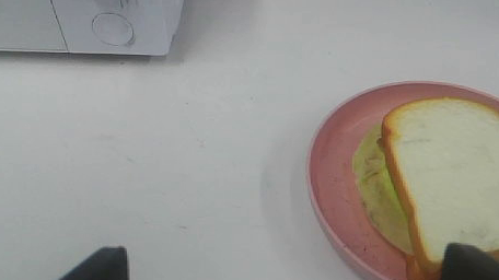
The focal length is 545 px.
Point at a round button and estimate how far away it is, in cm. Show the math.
Position in the image: (112, 30)
Opposite edges: (93, 30), (132, 30)
Apparent span = 132 − 93 = 39 px
Actual span ≈ 3.5 cm
Depth = focal length × actual span / apparent span = 545 × 3.5 / 39 = 48.9 cm
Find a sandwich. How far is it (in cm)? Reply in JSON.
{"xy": [476, 180], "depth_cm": 38.2}
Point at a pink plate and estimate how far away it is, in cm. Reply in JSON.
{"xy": [334, 203], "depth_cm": 41.6}
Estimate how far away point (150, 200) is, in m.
0.42
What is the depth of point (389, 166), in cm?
39.7
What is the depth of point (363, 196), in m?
0.41
